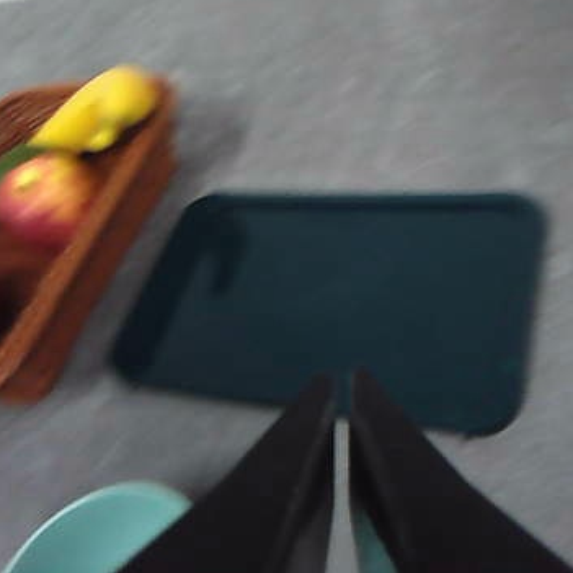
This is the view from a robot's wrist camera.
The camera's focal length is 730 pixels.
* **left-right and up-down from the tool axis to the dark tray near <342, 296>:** 2mm to the right; 139mm down
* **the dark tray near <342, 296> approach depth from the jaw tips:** 307mm
